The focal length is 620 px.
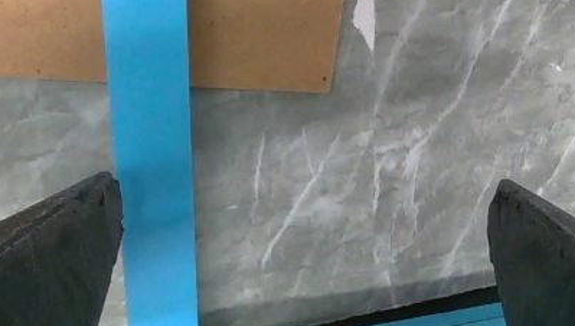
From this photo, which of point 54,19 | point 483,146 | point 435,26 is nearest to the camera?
point 54,19

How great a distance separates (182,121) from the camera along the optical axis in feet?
0.578

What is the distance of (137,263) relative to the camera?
190 mm

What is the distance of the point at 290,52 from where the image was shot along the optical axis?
0.184 meters

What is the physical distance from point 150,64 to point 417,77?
86mm

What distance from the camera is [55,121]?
182 mm

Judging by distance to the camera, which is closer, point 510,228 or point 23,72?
point 510,228

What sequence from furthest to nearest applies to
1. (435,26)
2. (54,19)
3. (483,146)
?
1. (483,146)
2. (435,26)
3. (54,19)

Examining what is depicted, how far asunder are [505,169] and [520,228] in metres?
0.109

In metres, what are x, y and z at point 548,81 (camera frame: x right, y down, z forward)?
(0.093, -0.029, 0.215)

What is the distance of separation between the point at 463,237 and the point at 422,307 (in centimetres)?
3.3

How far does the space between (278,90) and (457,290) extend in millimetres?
114

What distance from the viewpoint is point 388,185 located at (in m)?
0.217

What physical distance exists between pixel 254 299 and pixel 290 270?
0.053 ft

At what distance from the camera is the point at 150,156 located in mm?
178

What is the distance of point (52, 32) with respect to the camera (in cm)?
16.8

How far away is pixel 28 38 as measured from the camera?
0.167 meters

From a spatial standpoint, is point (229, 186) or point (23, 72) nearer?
point (23, 72)

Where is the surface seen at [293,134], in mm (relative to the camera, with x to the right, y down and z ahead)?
(2, -9, 200)

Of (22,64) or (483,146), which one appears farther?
(483,146)

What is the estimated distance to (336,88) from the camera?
0.197 m

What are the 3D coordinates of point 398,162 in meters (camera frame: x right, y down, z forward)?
(0.039, 0.000, 0.214)

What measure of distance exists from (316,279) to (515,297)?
0.353 ft
